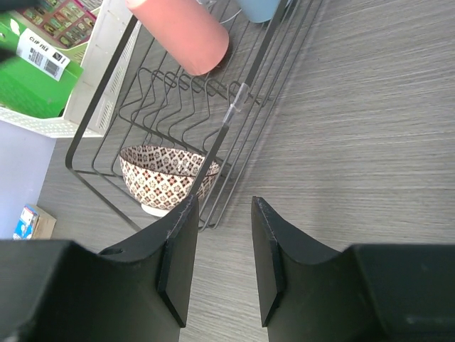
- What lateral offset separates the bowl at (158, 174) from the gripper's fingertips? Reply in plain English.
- The lateral shift required before the jaws line up with the bowl at (158, 174) is 64 millimetres to the left.
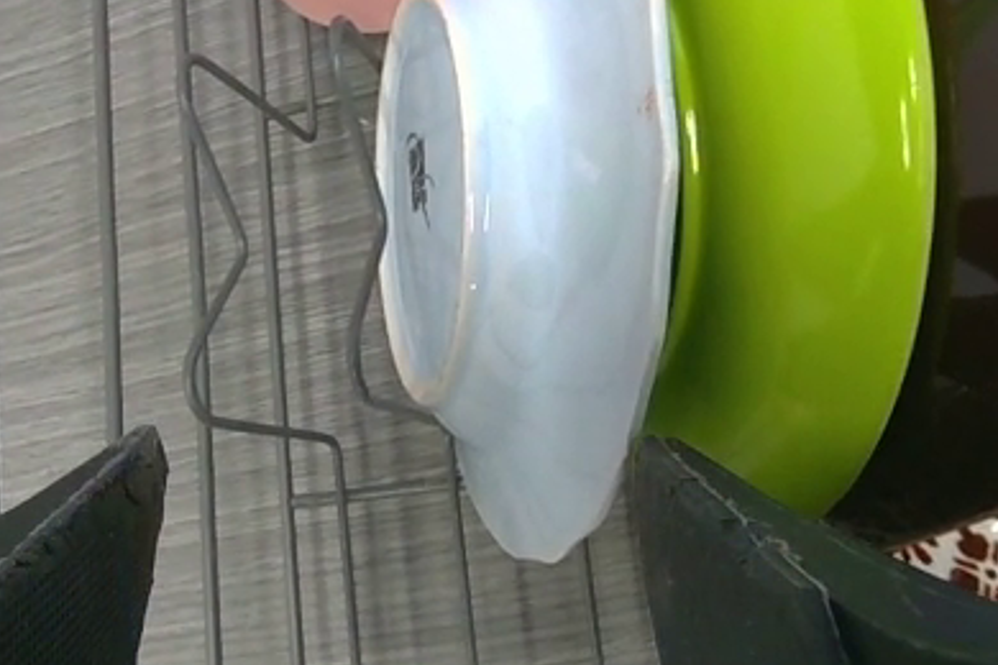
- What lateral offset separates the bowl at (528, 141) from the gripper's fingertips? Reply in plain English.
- The lateral shift required before the jaws line up with the bowl at (528, 141) is 18 millimetres to the right.
